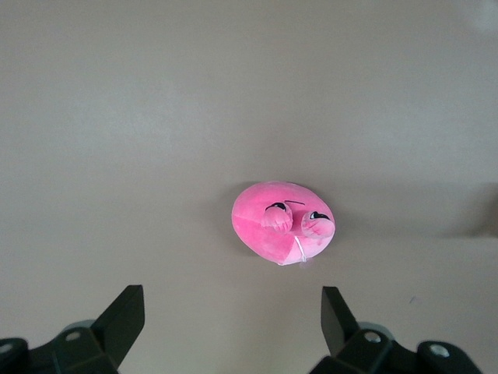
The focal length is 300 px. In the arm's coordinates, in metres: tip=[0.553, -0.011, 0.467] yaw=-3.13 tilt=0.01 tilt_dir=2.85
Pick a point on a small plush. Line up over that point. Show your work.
Small plush: pixel (281, 220)
Spot straight below the gripper: (243, 205)
Offset right in the picture ≈ 0.058 m
Offset up in the picture ≈ -0.010 m
Picture right, in the arm's axes = (cos(yaw), sin(yaw)) = (cos(-3.13), sin(-3.13)) = (-1.000, -0.012)
Picture up, in the arm's axes = (-sin(yaw), cos(yaw)) = (0.012, -1.000)
Move = offset right × picture right + offset up × picture up = 0.058 × (-1.000, -0.012) + (-0.010) × (0.012, -1.000) = (-0.058, 0.009) m
Target = tip + move = (0.553, -0.011) + (-0.058, 0.009) = (0.495, -0.002) m
Length of the move = √((-0.058)² + 0.009²) = 0.059 m
Lined up before the move (within 0.02 m)? 0.059 ≥ 0.02, so no
